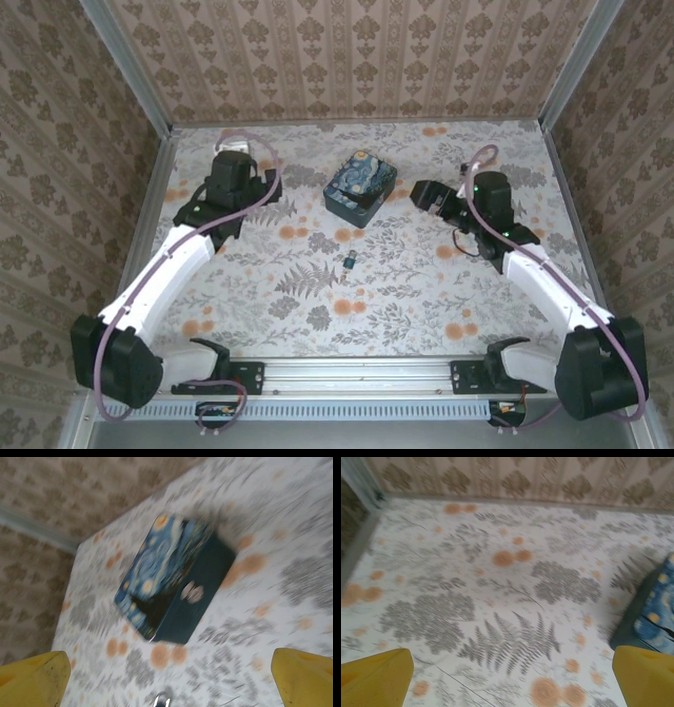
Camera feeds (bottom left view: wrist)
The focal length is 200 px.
<question>how far do the fingers have to go forward to get to the box at pixel 166,577</question>
<answer>approximately 7.3 inches</answer>
<question>Does the ray from the fingers go within 0.6 inches of the box at pixel 166,577? Reply YES or NO.</question>
<answer>NO</answer>
